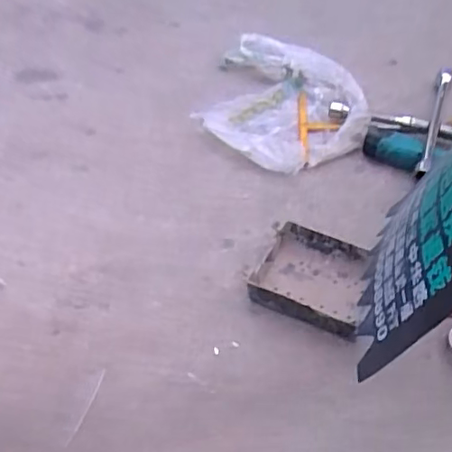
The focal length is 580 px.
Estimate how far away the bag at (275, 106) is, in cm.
100.1
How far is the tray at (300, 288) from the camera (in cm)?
78.2
